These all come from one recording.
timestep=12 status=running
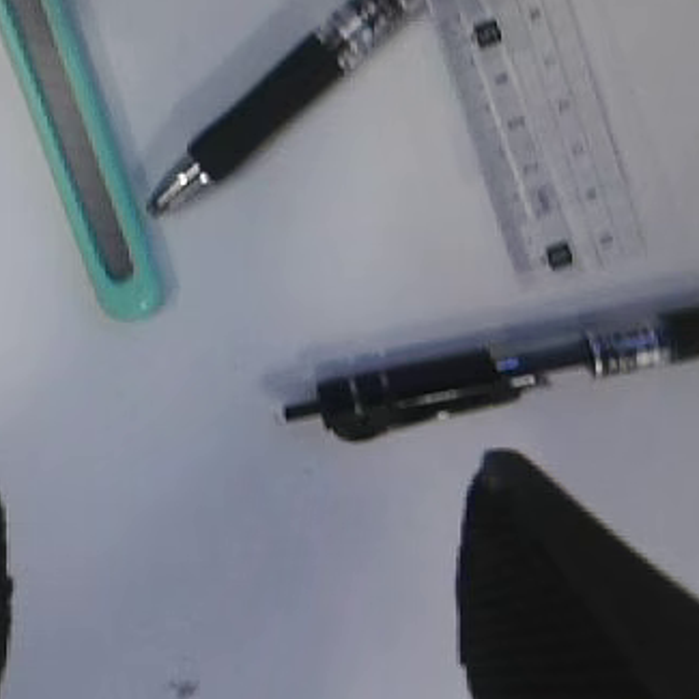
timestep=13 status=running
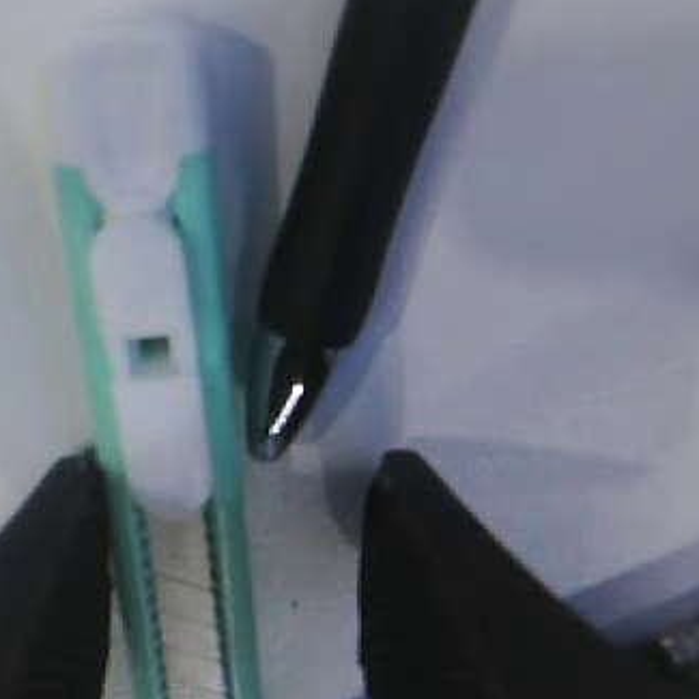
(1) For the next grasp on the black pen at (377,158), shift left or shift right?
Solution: right
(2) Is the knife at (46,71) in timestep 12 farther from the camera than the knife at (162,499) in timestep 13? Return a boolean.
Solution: true
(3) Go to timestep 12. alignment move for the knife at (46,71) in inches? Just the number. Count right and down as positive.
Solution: -1.5, -0.6
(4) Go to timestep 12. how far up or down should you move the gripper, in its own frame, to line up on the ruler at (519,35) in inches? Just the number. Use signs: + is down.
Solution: -0.9
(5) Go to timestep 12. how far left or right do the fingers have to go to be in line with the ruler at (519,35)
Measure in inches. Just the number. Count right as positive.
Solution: 2.6
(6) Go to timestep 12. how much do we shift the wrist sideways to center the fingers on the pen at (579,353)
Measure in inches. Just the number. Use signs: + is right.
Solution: 3.4
